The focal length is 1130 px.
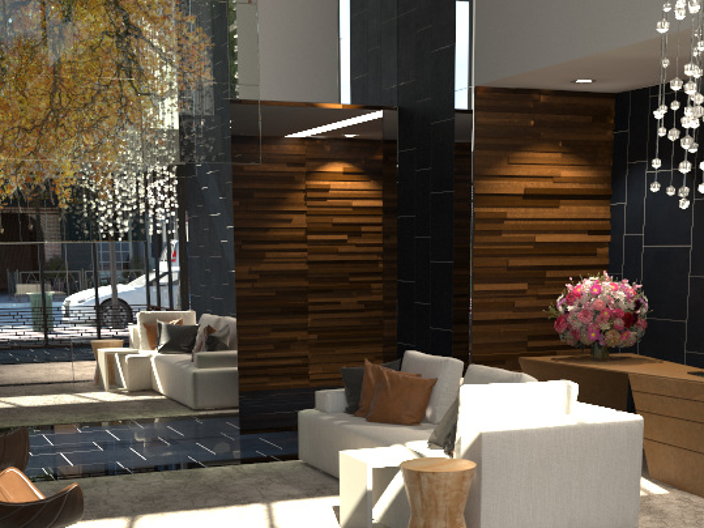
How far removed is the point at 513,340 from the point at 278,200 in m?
4.52

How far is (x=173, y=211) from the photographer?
31.4 feet

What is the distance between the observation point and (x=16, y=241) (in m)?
8.18

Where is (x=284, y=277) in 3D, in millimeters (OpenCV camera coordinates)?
(-773, 172, 13054)

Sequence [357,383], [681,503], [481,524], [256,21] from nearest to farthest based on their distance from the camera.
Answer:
[481,524] < [681,503] < [357,383] < [256,21]

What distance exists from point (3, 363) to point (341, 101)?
362cm

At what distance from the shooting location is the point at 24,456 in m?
6.88

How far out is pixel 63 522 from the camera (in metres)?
5.31

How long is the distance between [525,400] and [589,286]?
260 centimetres

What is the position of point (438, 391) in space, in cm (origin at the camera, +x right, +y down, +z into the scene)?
(58, 86, 761)

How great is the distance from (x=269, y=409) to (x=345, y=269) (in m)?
2.52

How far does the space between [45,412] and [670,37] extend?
17.9 feet

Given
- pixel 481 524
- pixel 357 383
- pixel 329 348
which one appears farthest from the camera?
pixel 329 348

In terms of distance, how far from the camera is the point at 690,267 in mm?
8649

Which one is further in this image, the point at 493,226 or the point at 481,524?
the point at 493,226

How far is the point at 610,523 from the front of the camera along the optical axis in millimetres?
6126

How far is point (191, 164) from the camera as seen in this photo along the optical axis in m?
9.62

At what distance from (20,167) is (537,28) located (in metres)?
3.72

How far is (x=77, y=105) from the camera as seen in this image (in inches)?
329

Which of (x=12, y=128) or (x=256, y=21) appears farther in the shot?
(x=256, y=21)

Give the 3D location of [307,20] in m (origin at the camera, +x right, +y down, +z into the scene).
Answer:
(-0.37, -1.97, 10.01)

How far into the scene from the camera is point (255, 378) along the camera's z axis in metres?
12.9

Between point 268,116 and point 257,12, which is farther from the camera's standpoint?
point 268,116
